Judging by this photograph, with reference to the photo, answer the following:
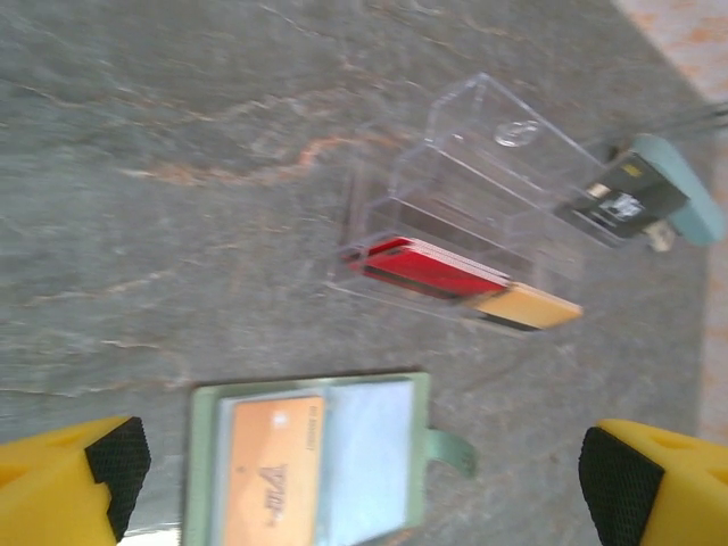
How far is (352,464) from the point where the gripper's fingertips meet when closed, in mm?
193

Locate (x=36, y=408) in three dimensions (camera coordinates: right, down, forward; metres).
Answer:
(-0.136, 0.057, 0.187)

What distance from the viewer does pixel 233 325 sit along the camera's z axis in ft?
0.774

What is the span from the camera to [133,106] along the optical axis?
0.680 feet

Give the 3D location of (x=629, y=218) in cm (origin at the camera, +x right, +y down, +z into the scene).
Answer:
(18.5, -3.8, 30.3)

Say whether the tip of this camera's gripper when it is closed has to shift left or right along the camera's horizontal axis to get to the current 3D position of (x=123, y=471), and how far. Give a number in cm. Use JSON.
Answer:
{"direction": "left", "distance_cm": 4.7}

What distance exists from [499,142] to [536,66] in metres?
0.160

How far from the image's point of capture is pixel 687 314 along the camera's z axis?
593 mm

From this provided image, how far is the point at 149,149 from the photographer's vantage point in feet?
0.695

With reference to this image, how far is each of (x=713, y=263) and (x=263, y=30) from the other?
711 mm

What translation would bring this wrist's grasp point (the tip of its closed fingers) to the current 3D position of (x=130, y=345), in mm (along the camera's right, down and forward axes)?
(-108, -2, 114)

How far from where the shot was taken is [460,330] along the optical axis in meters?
0.336

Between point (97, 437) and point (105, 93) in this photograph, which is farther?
point (105, 93)

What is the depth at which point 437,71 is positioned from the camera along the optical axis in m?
0.321

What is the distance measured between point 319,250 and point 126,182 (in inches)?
4.21

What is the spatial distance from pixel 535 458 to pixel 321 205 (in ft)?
0.981

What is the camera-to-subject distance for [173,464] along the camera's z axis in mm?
218

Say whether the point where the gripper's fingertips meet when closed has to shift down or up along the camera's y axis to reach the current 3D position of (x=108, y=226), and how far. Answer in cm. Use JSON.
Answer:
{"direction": "up", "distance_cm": 5.6}

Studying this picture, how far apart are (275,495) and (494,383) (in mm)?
199

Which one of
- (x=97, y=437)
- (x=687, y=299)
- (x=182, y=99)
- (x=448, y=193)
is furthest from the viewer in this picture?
(x=687, y=299)

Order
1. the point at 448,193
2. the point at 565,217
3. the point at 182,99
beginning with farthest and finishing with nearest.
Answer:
the point at 565,217
the point at 448,193
the point at 182,99

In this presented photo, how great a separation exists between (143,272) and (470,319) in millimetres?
232

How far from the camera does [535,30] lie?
1.281 feet

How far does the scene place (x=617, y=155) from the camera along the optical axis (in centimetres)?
47.8

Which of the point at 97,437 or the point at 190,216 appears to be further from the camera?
the point at 190,216

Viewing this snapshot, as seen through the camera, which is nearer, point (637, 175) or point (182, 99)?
point (182, 99)

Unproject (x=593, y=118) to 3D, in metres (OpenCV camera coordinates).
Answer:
(0.237, -0.157, 0.448)
